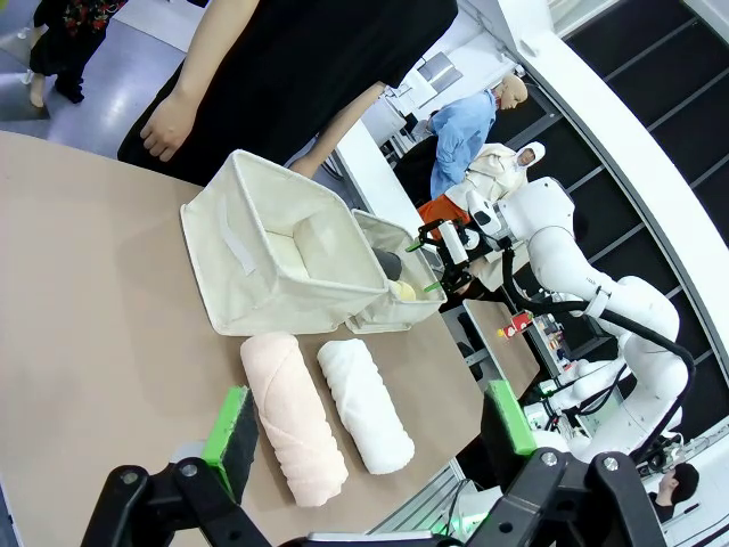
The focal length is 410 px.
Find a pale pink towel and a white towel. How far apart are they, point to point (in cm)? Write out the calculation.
Pale pink towel: at (294, 416), depth ≈ 45.3 cm
White towel: at (365, 403), depth ≈ 57.9 cm
Difference in the image plane ≈ 8.4 cm
Depth difference = 57.9 − 45.3 = 12.6 cm
Distance = √(difference in the image plane² + depth difference²) = √(8.4² + 12.6²) = 15.1 cm
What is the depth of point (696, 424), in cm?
310.1
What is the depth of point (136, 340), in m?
0.40
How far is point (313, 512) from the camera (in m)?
0.45
